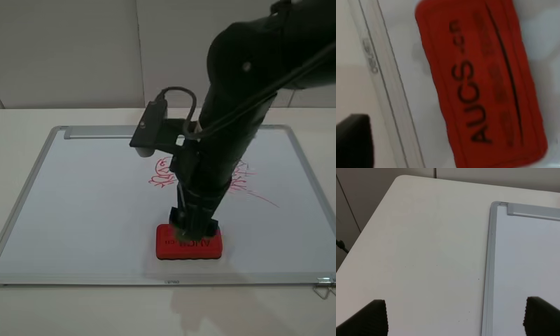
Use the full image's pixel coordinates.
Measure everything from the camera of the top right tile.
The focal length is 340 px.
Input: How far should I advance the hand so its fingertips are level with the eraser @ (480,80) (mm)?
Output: 74 mm
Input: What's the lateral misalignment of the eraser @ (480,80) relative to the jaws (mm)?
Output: 7 mm left
